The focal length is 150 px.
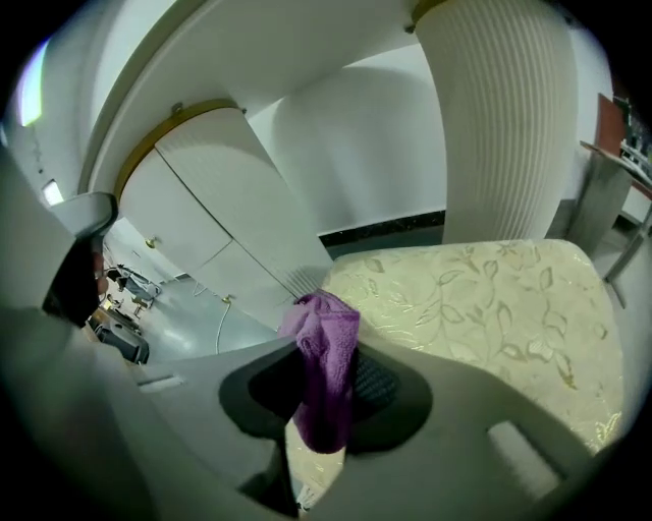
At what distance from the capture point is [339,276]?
17.6 centimetres

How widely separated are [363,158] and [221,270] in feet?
1.968

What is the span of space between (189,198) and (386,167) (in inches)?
24.72

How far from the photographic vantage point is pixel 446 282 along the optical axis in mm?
112

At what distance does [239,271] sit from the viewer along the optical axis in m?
0.318

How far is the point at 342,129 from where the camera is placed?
45.2 centimetres

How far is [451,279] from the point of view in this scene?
0.111 m

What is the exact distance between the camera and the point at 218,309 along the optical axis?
96.8 cm

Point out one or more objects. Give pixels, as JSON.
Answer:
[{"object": "seat", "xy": [479, 294]}, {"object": "cloth", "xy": [326, 350]}]

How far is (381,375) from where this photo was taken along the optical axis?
0.064m

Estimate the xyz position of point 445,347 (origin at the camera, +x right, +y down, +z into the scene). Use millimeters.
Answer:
(84, 62, 83)

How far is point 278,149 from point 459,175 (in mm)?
627

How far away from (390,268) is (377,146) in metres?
0.552

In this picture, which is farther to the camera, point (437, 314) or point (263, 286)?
point (263, 286)

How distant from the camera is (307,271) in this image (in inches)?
17.69

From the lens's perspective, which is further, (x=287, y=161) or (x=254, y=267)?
(x=287, y=161)

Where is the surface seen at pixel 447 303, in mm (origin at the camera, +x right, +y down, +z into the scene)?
(97, 35, 101)
